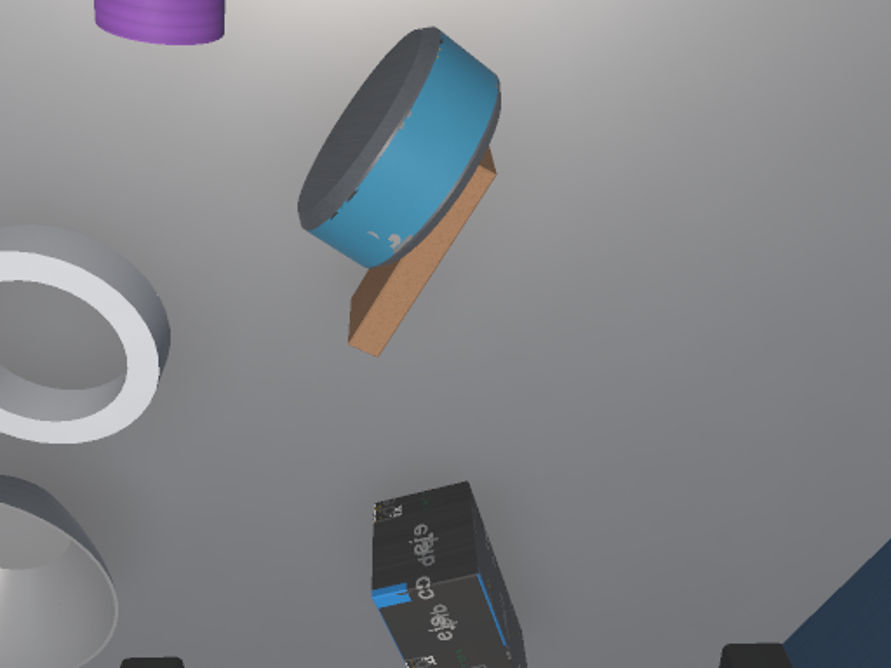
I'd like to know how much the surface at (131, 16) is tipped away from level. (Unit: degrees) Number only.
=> 13
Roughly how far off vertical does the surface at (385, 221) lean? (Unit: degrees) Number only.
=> 77
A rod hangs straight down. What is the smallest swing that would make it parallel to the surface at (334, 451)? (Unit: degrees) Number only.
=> 90
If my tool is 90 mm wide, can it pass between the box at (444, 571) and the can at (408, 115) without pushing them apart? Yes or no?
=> yes
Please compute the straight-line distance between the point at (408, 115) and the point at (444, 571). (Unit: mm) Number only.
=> 237
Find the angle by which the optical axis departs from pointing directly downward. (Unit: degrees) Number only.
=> 34
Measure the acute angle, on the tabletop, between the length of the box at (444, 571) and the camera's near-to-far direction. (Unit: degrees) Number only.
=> 11
